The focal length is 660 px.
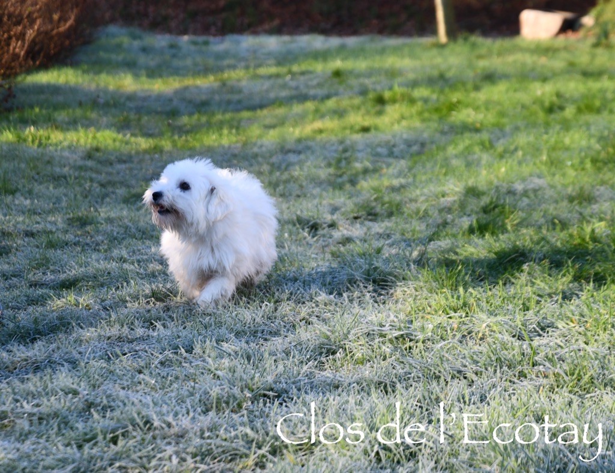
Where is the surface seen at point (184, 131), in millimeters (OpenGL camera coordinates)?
(-1712, 1461, -9234)

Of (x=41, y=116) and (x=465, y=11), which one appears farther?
(x=465, y=11)

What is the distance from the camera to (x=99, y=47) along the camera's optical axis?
52.0 feet

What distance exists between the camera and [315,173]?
7320 millimetres

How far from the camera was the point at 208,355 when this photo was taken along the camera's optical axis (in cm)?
336

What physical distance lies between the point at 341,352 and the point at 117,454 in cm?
129

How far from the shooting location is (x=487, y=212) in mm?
5695

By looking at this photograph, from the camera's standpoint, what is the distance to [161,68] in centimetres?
1431

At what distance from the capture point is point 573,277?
13.8 feet

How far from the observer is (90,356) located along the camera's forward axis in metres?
3.38

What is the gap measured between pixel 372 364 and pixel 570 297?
145cm

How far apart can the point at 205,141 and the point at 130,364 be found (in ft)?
18.6

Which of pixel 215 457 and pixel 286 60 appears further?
pixel 286 60

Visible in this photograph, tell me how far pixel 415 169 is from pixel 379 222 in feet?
4.99

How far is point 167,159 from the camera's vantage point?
7801 millimetres

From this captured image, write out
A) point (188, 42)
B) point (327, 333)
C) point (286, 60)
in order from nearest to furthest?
point (327, 333) → point (286, 60) → point (188, 42)

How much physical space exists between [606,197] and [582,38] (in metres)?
12.3

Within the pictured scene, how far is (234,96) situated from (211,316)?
26.8ft

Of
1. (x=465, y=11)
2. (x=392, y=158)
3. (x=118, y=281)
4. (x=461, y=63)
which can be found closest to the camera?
(x=118, y=281)

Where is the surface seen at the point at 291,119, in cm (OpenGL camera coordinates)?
(-23, 172, -974)

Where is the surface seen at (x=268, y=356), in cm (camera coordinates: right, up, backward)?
(-20, -60, -330)

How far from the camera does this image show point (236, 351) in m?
3.41

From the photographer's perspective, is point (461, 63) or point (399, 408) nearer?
point (399, 408)
